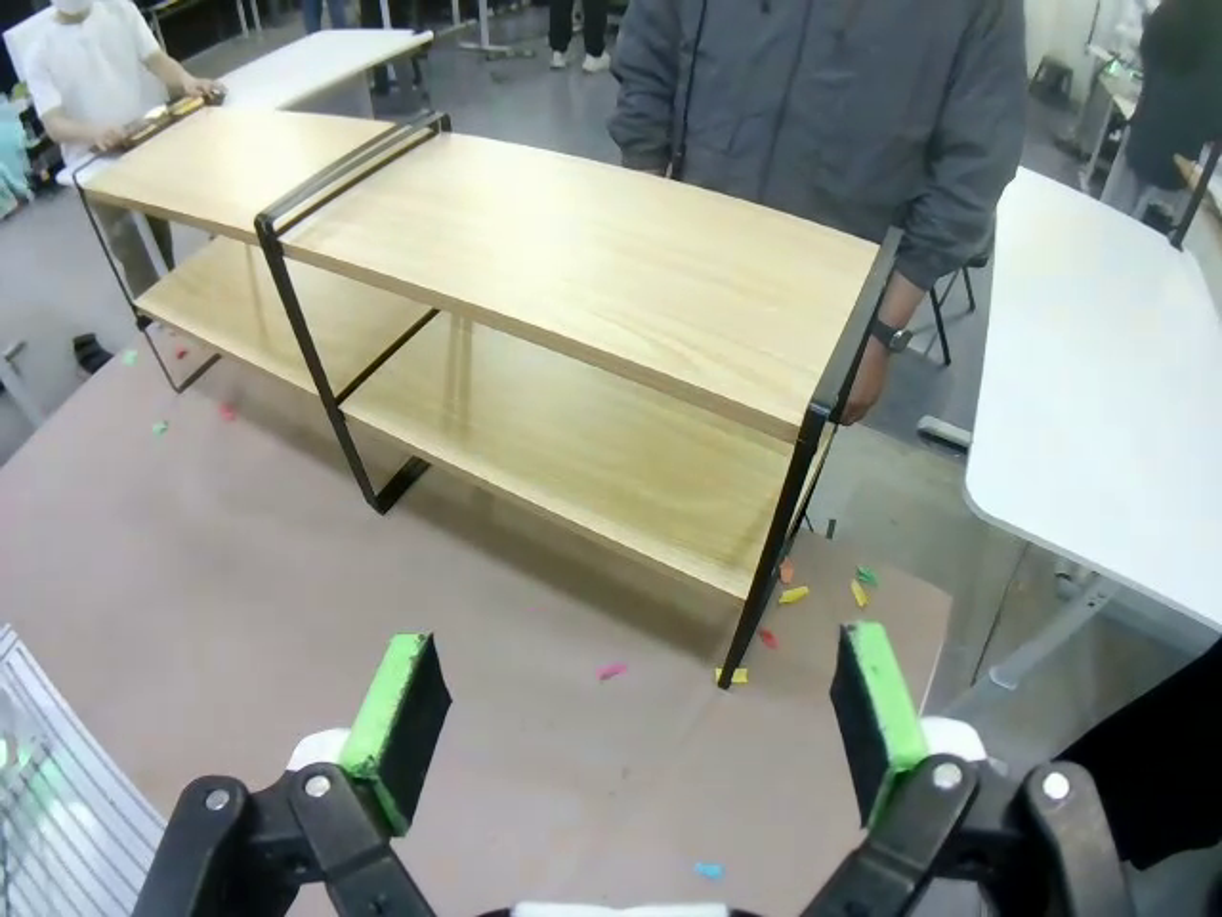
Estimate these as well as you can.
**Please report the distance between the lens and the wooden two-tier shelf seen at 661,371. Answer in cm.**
36.1

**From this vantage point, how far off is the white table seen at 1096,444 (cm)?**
80.7

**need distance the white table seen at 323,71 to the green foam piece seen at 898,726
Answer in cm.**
213.7

